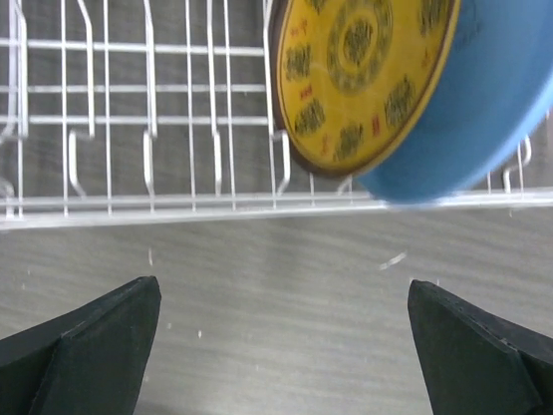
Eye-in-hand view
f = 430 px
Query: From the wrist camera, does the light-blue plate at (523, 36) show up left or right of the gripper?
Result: right
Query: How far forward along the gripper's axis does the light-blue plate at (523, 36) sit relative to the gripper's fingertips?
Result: 8.0 cm
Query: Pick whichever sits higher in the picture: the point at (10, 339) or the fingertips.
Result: the fingertips
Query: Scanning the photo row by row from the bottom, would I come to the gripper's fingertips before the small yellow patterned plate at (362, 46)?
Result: yes
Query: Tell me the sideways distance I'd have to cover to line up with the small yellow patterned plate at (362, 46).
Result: 4.1 cm to the right
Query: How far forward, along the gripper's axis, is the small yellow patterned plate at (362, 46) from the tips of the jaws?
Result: 13.7 cm
